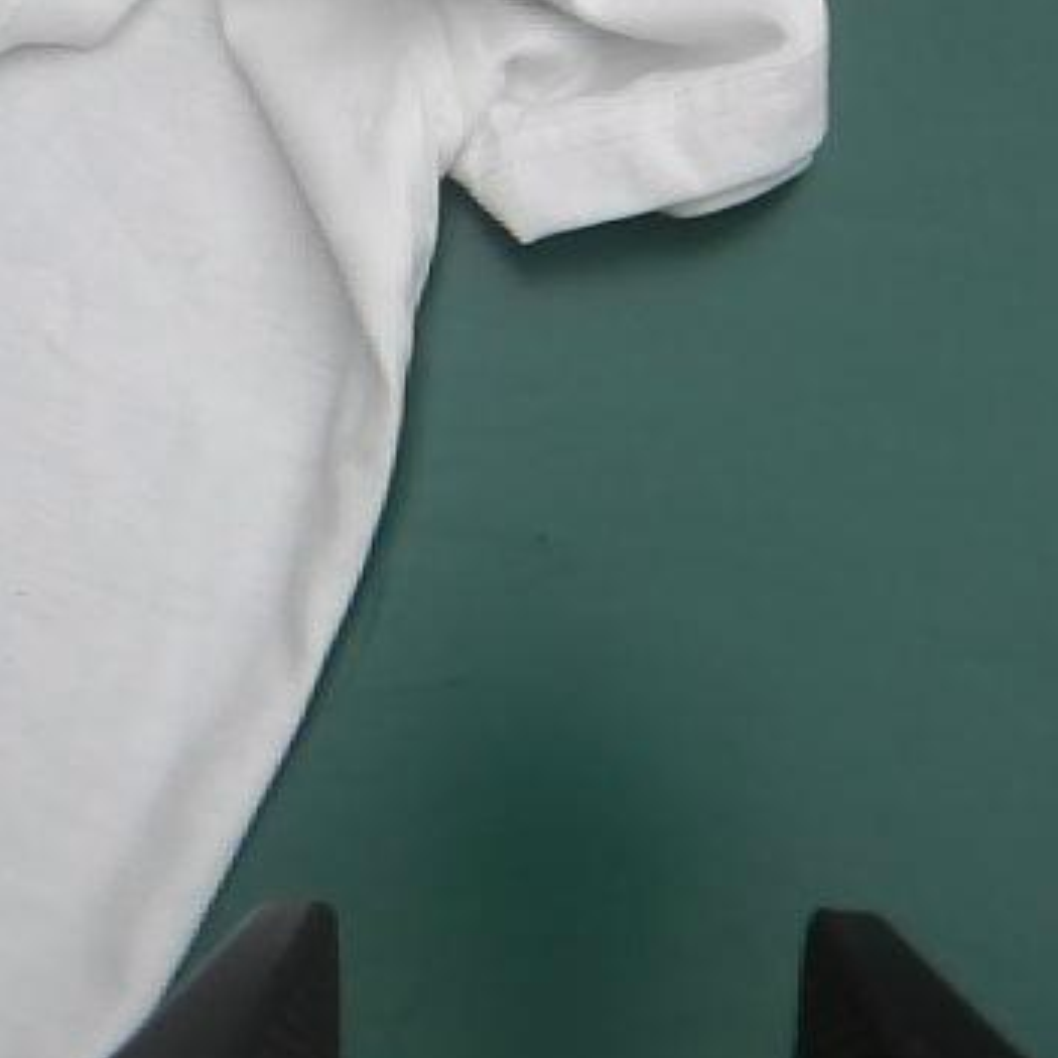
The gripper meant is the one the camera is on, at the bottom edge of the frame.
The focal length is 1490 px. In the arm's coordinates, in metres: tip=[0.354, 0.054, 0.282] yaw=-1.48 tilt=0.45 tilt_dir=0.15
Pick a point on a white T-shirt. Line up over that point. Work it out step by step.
White T-shirt: at (4, 282)
Going straight down, the gripper lands at: (576, 852)
Error right in the image ≈ -0.124 m
Error up in the image ≈ 0.120 m
Image right, in the arm's axes = (cos(yaw), sin(yaw)) = (cos(-1.48), sin(-1.48)) = (0.091, -0.996)
Image up, in the arm's axes = (-sin(yaw), cos(yaw)) = (0.996, 0.091)
Move = error right × image right + error up × image up = -0.124 × (0.091, -0.996) + 0.120 × (0.996, 0.091) = (0.108, 0.134) m
Target = tip + move = (0.354, 0.054) + (0.108, 0.134) = (0.462, 0.188) m
Distance to move = √(0.108² + 0.134²) = 0.172 m
Lined up before moving (within 0.02 m)? 0.172 ≥ 0.02, so no
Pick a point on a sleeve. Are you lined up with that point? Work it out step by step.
Sleeve: at (618, 89)
Going straight down, the gripper lands at: (576, 852)
Error right in the image ≈ 0.006 m
Error up in the image ≈ 0.158 m
Image right, in the arm's axes = (cos(yaw), sin(yaw)) = (cos(-1.48), sin(-1.48)) = (0.091, -0.996)
Image up, in the arm's axes = (-sin(yaw), cos(yaw)) = (0.996, 0.091)
Move = error right × image right + error up × image up = 0.006 × (0.091, -0.996) + 0.158 × (0.996, 0.091) = (0.158, 0.008) m
Target = tip + move = (0.354, 0.054) + (0.158, 0.008) = (0.512, 0.062) m
Distance to move = √(0.158² + 0.008²) = 0.158 m
Lined up (within 0.02 m)? 0.158 ≥ 0.02, so no
